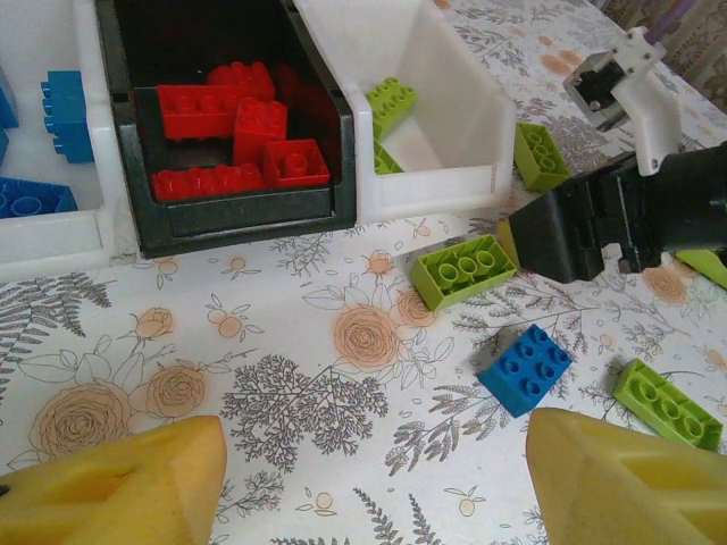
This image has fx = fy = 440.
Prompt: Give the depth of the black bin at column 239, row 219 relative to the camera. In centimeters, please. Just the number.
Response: 24.1

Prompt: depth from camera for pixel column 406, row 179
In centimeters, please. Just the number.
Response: 27.7

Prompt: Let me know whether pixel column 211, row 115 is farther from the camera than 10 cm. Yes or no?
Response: yes

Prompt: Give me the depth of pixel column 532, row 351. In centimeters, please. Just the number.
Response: 25.9

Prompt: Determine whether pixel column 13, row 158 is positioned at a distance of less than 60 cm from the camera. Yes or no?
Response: yes

